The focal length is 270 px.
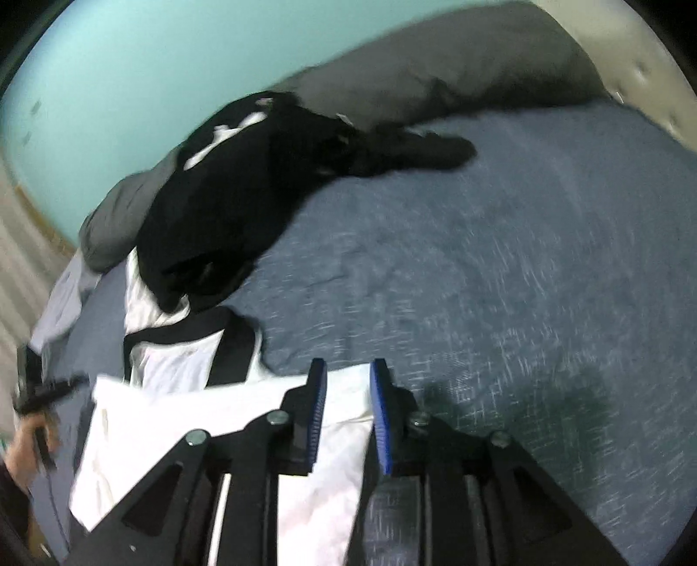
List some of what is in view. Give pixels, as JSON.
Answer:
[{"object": "grey duvet", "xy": [435, 65]}]

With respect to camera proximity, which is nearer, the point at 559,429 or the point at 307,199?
the point at 559,429

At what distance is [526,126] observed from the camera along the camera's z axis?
0.325m

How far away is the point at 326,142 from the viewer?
1.265 ft

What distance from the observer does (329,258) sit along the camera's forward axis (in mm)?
290

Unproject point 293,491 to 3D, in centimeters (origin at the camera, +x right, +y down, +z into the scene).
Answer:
(-3.5, 12.3, 13.7)

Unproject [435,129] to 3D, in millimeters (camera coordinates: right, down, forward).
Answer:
(167, -325, 418)

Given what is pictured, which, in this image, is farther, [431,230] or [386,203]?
[386,203]

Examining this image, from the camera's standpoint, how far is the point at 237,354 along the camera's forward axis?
0.231m

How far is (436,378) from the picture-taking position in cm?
16.8

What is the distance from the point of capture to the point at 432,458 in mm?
61

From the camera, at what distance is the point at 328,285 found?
264mm

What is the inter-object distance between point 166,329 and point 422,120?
1.888 ft

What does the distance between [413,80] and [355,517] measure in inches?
24.62

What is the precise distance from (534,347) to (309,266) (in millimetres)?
234

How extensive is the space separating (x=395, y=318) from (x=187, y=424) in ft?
0.724

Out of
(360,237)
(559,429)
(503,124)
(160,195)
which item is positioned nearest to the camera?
(559,429)

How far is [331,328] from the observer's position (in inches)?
9.05
